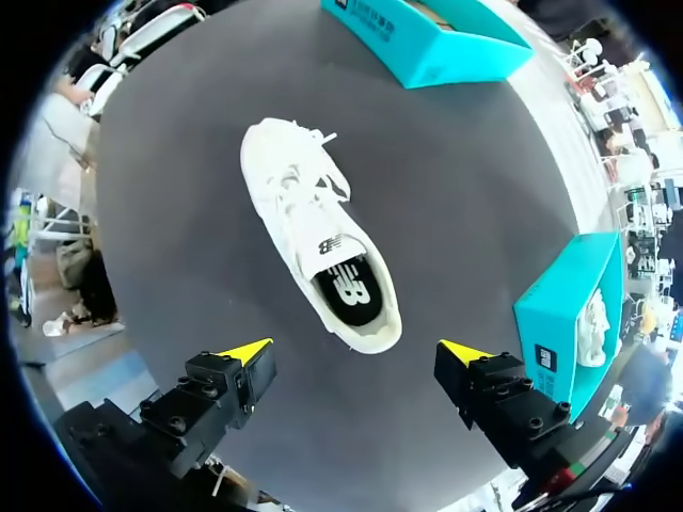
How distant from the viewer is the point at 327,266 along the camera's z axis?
170 millimetres

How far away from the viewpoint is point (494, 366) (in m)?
0.068

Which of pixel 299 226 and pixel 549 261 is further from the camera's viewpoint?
pixel 549 261

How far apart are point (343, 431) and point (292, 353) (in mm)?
166

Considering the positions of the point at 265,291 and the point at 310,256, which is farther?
the point at 265,291

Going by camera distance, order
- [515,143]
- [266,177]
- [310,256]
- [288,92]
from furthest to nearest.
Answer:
1. [515,143]
2. [288,92]
3. [266,177]
4. [310,256]

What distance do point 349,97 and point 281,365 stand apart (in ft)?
1.328

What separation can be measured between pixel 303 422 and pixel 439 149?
47.4 cm

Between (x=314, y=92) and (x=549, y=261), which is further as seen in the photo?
(x=549, y=261)

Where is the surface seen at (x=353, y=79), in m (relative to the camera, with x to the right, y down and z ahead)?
(-0.004, -0.295, 0.274)

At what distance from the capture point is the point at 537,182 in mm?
326

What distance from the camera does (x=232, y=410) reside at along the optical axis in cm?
6.0

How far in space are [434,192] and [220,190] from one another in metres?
0.302

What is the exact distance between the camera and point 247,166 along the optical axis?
0.208 m

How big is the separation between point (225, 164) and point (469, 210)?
1.193 feet

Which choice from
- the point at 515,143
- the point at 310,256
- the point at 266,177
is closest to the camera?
the point at 310,256

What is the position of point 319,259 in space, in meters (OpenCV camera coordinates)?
(-0.028, -0.002, 0.170)

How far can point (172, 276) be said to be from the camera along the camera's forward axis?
25.1 cm

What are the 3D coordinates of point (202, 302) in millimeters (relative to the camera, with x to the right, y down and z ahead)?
(-217, 57, 260)

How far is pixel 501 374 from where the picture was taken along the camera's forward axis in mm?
62

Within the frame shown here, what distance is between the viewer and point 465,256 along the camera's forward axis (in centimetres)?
30.6

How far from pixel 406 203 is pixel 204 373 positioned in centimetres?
28.8

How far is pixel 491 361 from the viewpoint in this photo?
0.073 metres
